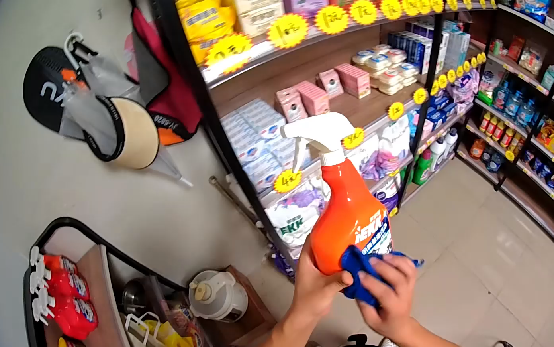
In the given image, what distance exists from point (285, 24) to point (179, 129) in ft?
1.70

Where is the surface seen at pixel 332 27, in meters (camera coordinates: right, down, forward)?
(0.111, -0.338, 0.480)

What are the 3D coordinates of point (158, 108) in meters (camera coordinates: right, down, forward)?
(-0.401, -0.213, 0.720)

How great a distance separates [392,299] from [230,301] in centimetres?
108.4

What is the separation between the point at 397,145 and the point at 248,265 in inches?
50.44

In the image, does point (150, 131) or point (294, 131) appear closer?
point (294, 131)

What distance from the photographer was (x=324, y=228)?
31.2cm

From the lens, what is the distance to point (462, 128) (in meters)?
1.69

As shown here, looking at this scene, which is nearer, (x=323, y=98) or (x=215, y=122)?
(x=215, y=122)

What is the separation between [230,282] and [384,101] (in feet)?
3.84

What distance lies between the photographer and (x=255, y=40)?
1.584ft

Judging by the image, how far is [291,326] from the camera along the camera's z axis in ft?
1.03

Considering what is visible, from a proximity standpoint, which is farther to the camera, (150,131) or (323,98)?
(323,98)

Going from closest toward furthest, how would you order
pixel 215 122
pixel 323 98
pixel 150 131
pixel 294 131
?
pixel 294 131 < pixel 215 122 < pixel 150 131 < pixel 323 98

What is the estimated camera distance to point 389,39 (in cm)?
100.9

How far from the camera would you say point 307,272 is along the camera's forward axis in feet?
1.07

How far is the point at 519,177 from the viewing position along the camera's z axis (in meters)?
1.51

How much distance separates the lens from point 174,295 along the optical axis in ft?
4.19

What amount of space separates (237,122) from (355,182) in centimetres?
57.1

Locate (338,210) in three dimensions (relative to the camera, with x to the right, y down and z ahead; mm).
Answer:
(79, 49, 308)

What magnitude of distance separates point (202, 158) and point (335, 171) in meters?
0.79

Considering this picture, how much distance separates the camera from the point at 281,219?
0.92 metres

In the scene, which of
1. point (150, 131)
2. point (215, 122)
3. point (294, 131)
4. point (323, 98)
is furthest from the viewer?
point (323, 98)
